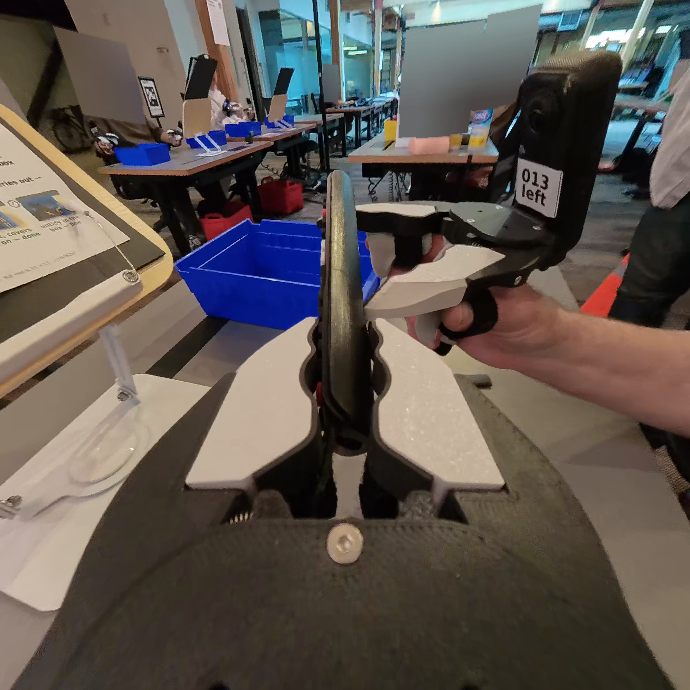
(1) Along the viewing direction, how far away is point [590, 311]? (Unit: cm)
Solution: 132.1 cm.
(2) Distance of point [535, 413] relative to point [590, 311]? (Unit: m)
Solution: 1.356 m.
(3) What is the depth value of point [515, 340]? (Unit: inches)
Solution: 8.3 in.
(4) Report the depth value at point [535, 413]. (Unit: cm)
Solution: 33.6 cm.
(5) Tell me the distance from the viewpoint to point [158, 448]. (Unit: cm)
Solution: 6.9 cm.
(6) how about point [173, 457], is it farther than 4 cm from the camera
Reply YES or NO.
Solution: YES.
